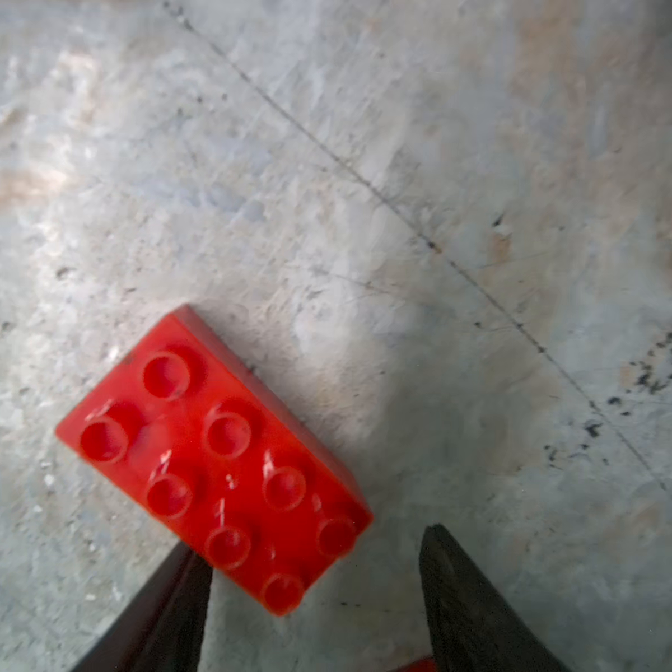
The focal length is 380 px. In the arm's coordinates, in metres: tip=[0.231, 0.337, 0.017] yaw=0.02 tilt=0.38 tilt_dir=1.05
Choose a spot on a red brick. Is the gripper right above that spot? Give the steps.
Red brick: pixel (214, 465)
Where the gripper would land: (310, 547)
Error right in the picture ≈ -0.022 m
Error up in the picture ≈ 0.026 m
Picture right, in the arm's axes = (cos(yaw), sin(yaw)) = (cos(0.02), sin(0.02)) = (1.000, 0.020)
Picture up, in the arm's axes = (-sin(yaw), cos(yaw)) = (-0.020, 1.000)
Move = error right × picture right + error up × picture up = -0.022 × (1.000, 0.020) + 0.026 × (-0.020, 1.000) = (-0.023, 0.026) m
Target = tip + move = (0.231, 0.337) + (-0.023, 0.026) = (0.208, 0.363) m
Length of the move = √((-0.023)² + 0.026²) = 0.035 m
Lined up (within 0.02 m)? 0.035 ≥ 0.02, so no
